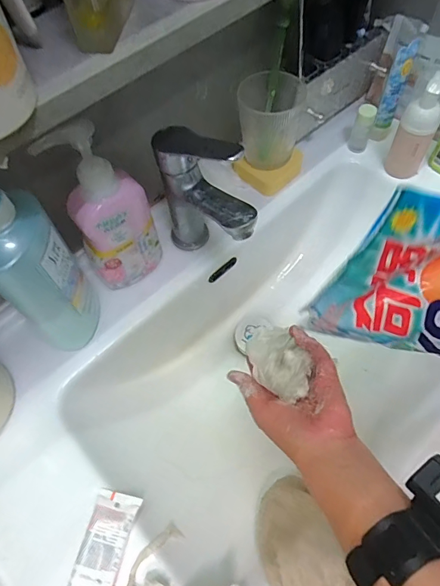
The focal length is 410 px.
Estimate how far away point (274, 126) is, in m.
0.515
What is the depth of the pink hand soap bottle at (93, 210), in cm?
45.2
